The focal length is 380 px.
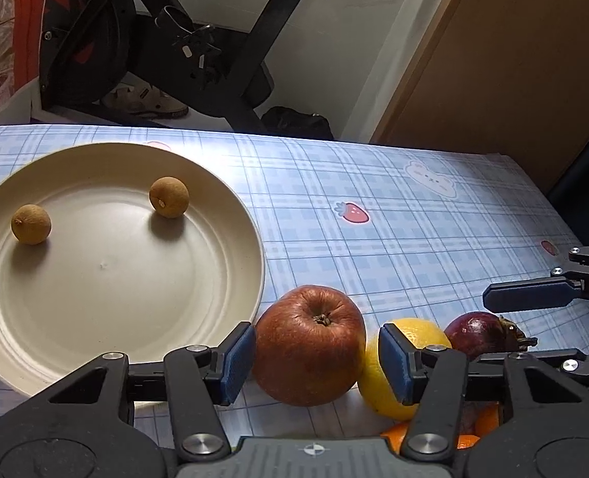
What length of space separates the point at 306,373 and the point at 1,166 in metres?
0.29

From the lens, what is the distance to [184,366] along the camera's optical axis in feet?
0.31

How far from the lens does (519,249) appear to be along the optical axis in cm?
36.9

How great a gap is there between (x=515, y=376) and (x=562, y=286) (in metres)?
0.13

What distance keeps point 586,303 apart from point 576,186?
27.8cm

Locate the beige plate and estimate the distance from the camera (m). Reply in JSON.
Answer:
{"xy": [42, 339], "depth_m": 0.173}

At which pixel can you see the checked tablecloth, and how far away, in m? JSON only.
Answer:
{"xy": [400, 211], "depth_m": 0.346}

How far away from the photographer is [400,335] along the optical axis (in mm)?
127

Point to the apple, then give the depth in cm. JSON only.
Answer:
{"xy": [310, 344], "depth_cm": 16.9}

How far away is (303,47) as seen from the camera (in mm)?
1066

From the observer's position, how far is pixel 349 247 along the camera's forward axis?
29.7cm

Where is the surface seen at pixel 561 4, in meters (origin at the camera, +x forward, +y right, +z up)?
(0.349, 0.357, 0.321)

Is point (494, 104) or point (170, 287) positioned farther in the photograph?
point (494, 104)

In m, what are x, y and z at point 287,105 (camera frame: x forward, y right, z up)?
(1.206, -0.027, 0.439)

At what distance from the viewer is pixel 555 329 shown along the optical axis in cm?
30.1

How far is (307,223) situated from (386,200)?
0.308 feet

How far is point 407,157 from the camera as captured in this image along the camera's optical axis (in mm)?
428

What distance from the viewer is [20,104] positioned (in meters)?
0.79

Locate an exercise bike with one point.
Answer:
(159, 27)

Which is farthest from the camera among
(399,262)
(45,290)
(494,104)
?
(494,104)

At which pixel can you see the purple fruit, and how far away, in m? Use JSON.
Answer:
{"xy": [482, 334], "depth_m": 0.206}

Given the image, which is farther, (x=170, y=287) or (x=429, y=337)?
(x=170, y=287)
